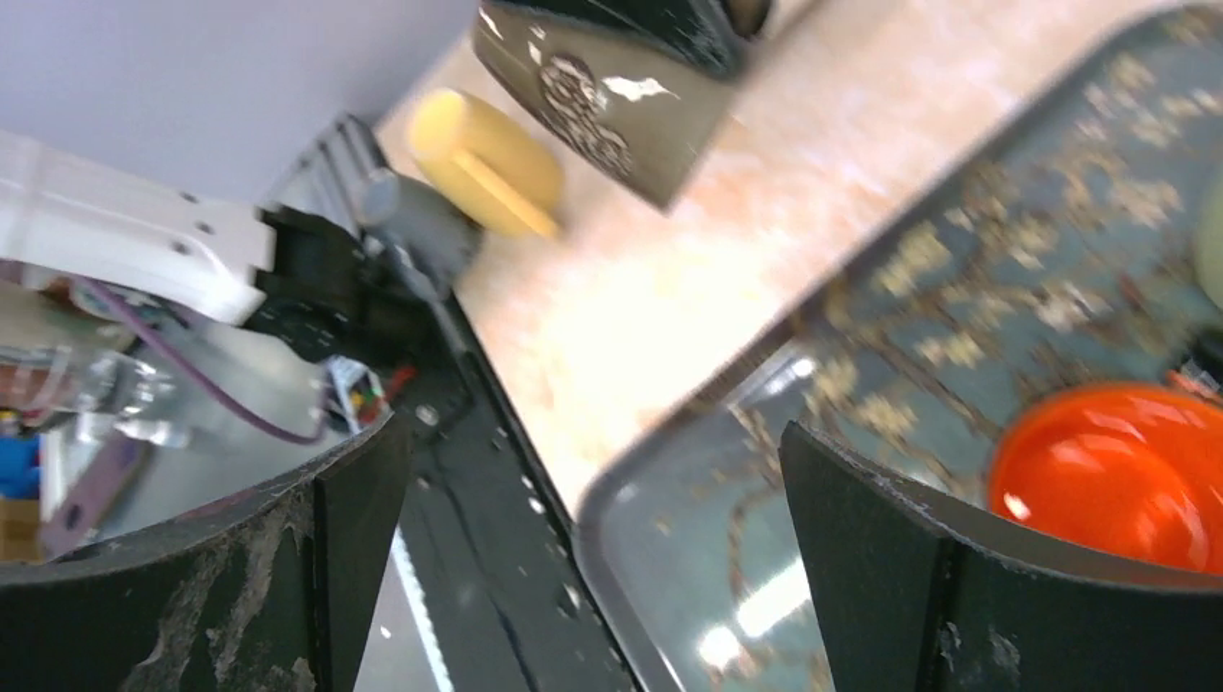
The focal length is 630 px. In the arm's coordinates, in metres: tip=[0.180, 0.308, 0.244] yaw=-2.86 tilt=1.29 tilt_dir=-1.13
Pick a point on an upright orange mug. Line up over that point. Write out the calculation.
Upright orange mug: at (1111, 477)
Spot straight below the gripper: (796, 526)
Error right in the picture ≈ 0.141 m
Error up in the picture ≈ 0.013 m
Picture right, in the arm's axes = (cos(yaw), sin(yaw)) = (cos(-2.86), sin(-2.86)) = (-0.961, -0.278)
Picture up, in the arm's axes = (-sin(yaw), cos(yaw)) = (0.278, -0.961)
Move = error right × picture right + error up × picture up = 0.141 × (-0.961, -0.278) + 0.013 × (0.278, -0.961) = (-0.132, -0.052) m
New position = tip + move = (0.180, 0.308) + (-0.132, -0.052) = (0.048, 0.256) m
Length of the move = √((-0.132)² + (-0.052)²) = 0.142 m
Lined up to begin with (within 0.02 m)? 0.142 ≥ 0.02, so no
